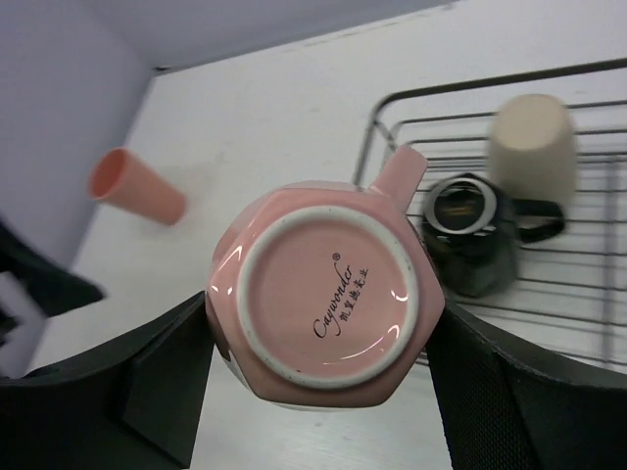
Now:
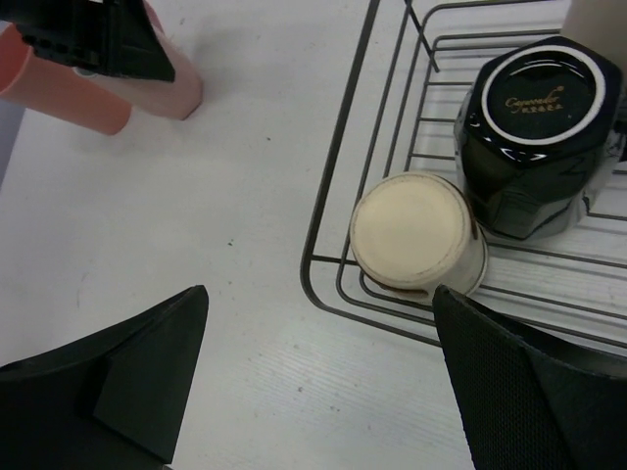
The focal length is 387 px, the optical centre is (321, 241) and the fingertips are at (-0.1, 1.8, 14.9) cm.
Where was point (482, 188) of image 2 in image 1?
[439, 261]
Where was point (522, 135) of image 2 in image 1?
[452, 228]
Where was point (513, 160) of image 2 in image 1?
[450, 243]
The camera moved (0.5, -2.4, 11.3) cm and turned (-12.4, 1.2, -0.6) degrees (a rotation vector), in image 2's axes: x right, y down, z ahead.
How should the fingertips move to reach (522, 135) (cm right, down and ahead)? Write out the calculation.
In image 1: (452, 228)
Lens distortion: small
Corrected for the turn = (452, 228) rotated by (12.4, -1.2, 0.6) degrees = (447, 144)
Shift in x = 447 − 522 = -75 px
Pixels from centre = 447 − 321 = 126 px
Depth = (focal length × move right − pixels from centre × move ahead) / shift = (387 × 0.5 − 126 × 11.3) / (-75) = (193.5 − 1423.8) / (-75) = -1230.3 / (-75) = 16.4 cm
Right of the camera = (x − centre x) × depth / focal length = (522 − 321) × 16.4 / 387 = 8.5 cm
Down from the camera = (y − centre y) × depth / focal length = (135 − 241) × 16.4 / 387 = -4.5 cm
From the fingertips = (right, down, depth) − fingertips = (8.5, -4.5, 16.4) − (-0.1, 1.8, 14.9) = (8.6, -6.3, 1.5) cm
Is that point where the fingertips would close? no
